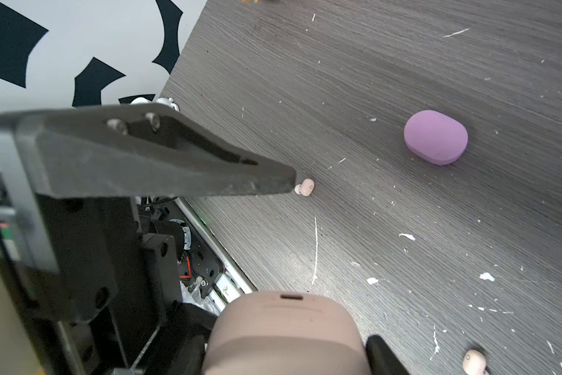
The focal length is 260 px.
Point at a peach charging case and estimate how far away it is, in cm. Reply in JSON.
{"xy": [285, 328], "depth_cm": 8.4}
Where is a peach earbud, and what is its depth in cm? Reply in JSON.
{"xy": [307, 187], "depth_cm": 33.0}
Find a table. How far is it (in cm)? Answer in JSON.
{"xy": [531, 69], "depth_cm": 24.6}
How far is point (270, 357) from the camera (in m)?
0.08
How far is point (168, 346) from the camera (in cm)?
14.3
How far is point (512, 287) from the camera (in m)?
0.23
